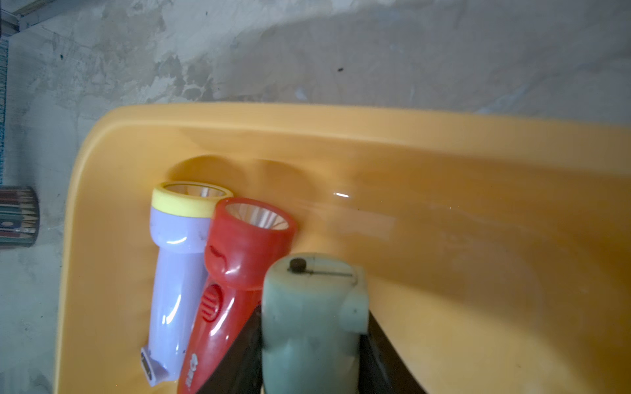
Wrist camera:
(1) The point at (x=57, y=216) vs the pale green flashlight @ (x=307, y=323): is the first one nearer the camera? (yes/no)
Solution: No
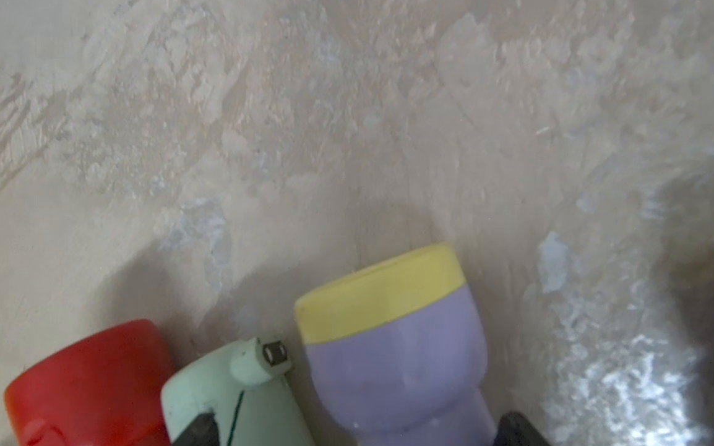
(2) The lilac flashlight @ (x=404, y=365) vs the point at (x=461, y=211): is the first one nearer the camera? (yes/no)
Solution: Yes
